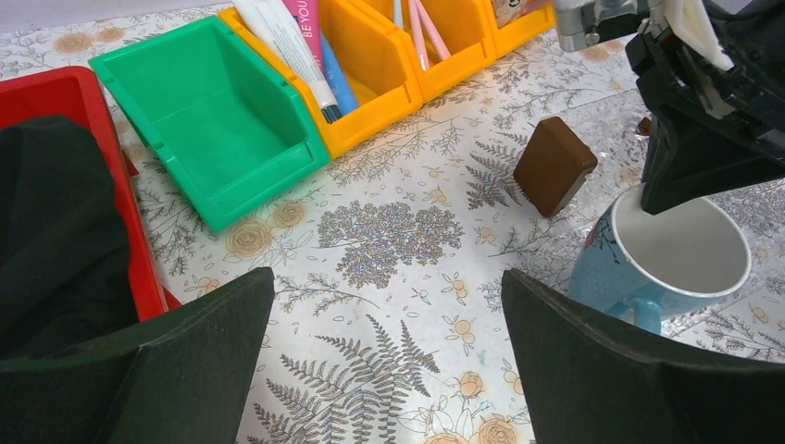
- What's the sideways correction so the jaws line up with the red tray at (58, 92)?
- Left 28.3 cm.
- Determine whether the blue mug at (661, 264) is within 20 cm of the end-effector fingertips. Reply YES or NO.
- NO.
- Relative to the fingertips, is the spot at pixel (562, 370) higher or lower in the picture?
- Lower.
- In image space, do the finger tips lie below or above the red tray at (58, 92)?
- Below.
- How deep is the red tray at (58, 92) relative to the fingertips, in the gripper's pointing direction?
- 22.0 cm.
